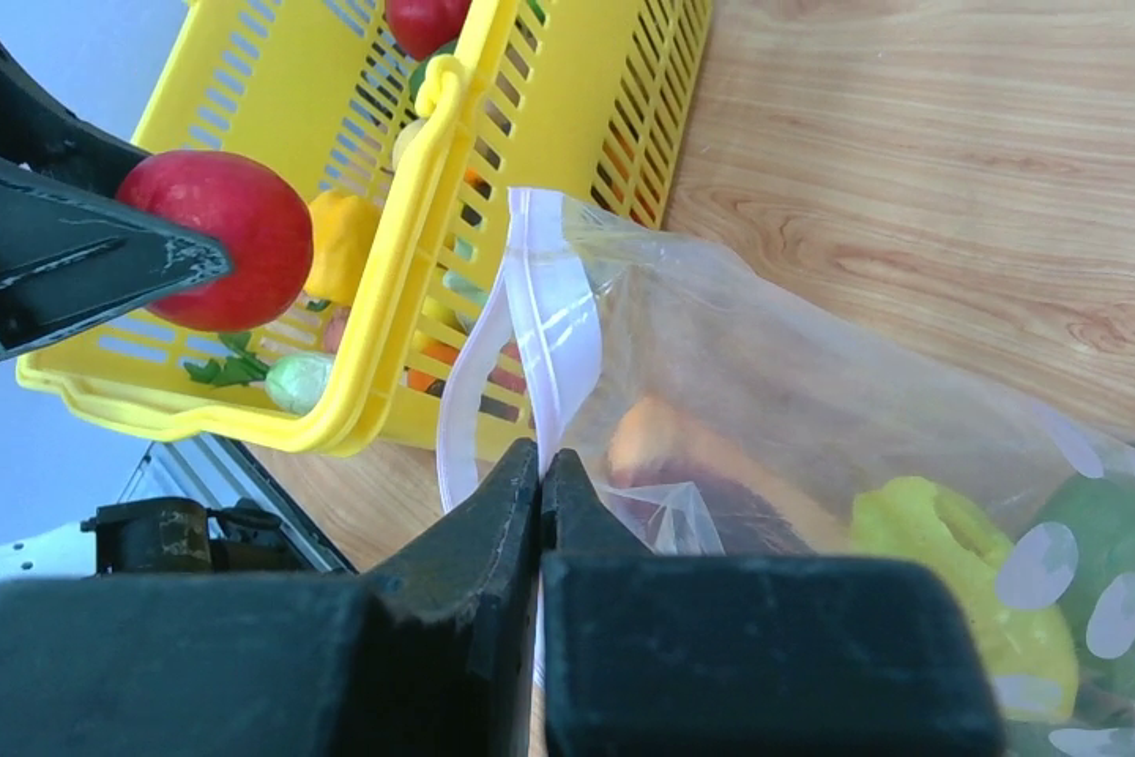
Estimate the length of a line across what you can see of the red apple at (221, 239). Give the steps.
Physical span ≈ 7.0 cm
Opposite edges: (197, 152), (247, 328)
Span in pixels = √((247 - 197)² + (328 - 152)²) = 183 px
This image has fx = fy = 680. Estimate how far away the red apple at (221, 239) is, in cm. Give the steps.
Depth = focal length × physical span / span in pixels = 680 × 7.0 / 183 = 26.0 cm
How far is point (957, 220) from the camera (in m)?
0.38
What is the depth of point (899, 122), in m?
0.42
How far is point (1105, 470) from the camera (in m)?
0.30
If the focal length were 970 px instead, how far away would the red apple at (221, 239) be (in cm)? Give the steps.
Depth = focal length × physical span / span in pixels = 970 × 7.0 / 183 = 37.1 cm
